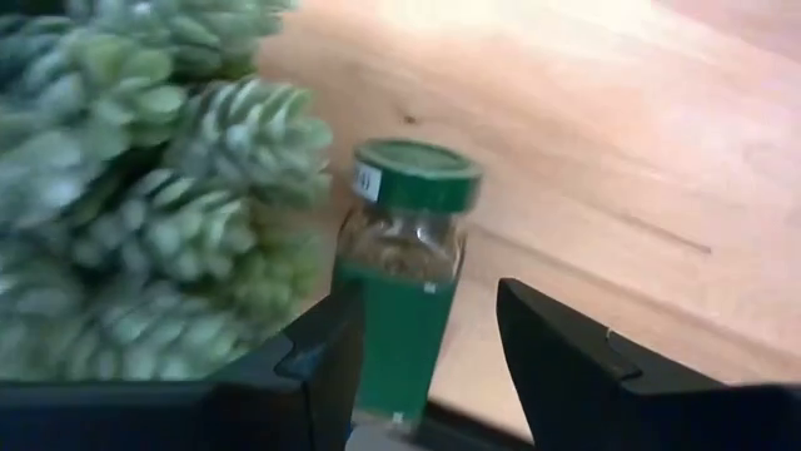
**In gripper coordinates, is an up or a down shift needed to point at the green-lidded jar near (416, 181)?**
up

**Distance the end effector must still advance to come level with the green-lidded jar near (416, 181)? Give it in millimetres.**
approx. 22 millimetres

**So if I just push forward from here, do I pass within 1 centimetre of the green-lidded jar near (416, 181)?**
no

